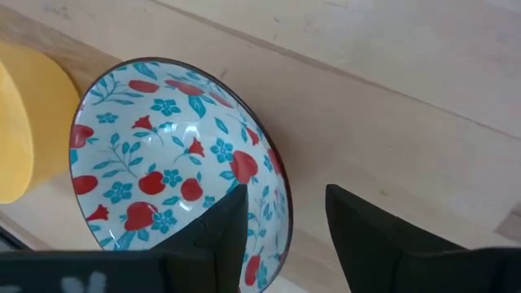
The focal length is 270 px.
**Question:** need to line up on the yellow bowl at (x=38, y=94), how much each way
**Answer:** Move 15.1 cm to the left and 3.0 cm up to align with the yellow bowl.

**Question:** How much further along its pointing direction must the tool tip go to reach the level of the yellow bowl?
**Answer:** That'd be 7.0 cm.

